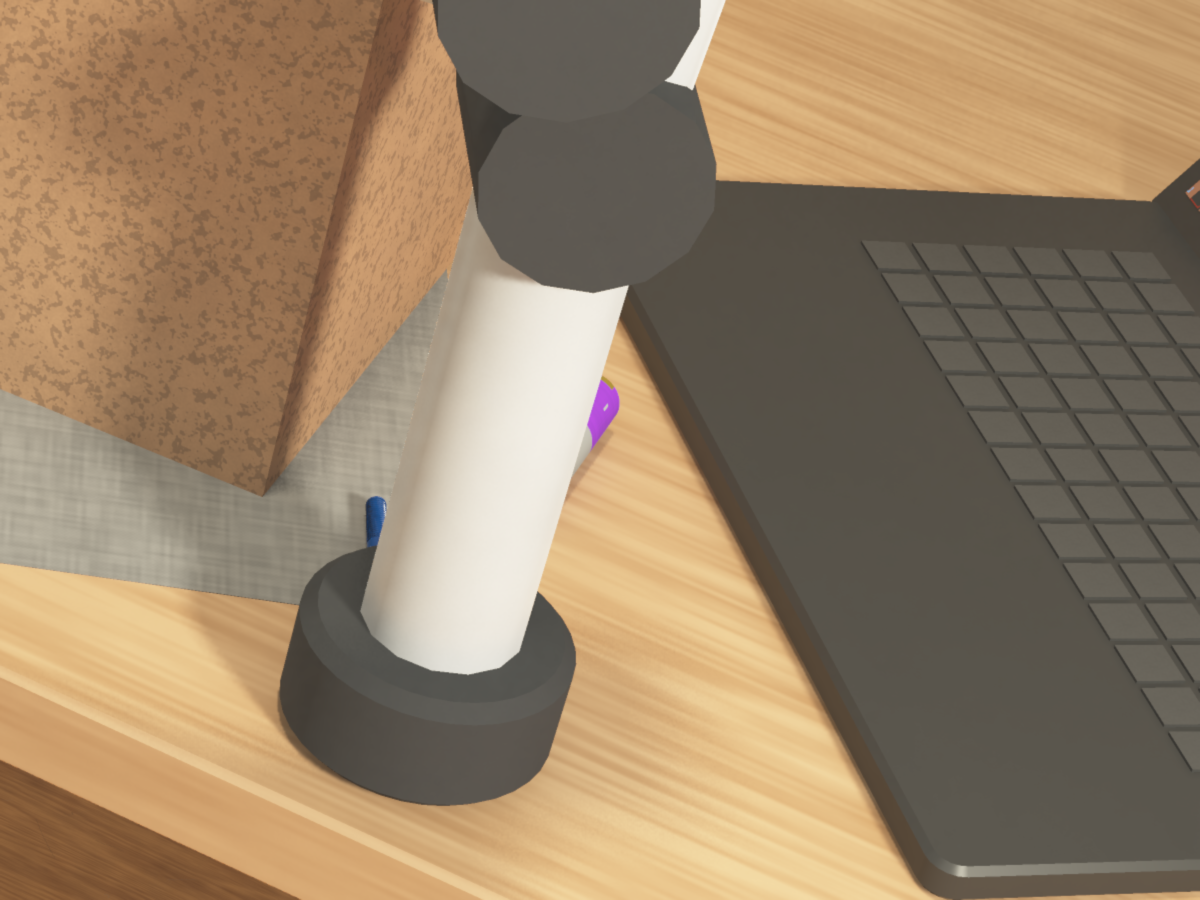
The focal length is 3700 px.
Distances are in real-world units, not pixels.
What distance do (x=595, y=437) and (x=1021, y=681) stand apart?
0.15m

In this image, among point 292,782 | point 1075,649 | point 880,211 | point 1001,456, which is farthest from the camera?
point 880,211

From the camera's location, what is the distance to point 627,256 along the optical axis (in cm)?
86.6

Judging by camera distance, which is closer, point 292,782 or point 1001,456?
point 292,782

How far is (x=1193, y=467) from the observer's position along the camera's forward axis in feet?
3.80

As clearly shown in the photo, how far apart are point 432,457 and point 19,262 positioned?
0.584 ft

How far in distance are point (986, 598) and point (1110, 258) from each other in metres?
0.22

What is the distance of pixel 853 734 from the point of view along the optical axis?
1.01m

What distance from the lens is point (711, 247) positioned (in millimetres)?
1198

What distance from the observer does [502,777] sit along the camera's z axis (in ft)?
3.13

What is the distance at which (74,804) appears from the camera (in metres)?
1.99

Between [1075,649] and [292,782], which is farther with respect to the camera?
[1075,649]

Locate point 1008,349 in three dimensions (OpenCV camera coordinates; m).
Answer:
(0.131, -0.032, 1.190)

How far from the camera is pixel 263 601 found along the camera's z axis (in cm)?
100.9

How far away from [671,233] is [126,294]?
0.727 feet

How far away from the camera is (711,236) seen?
1.20 m

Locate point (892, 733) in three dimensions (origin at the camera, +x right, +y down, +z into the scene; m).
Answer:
(0.080, 0.077, 1.010)

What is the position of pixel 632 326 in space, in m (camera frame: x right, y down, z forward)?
(0.010, -0.039, 1.161)

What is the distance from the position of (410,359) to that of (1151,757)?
25.7 cm

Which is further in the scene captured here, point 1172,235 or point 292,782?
point 1172,235

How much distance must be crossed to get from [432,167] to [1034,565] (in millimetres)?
213

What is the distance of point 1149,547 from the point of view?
111.5 centimetres

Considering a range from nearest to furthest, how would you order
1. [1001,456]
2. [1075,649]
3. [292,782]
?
1. [292,782]
2. [1075,649]
3. [1001,456]
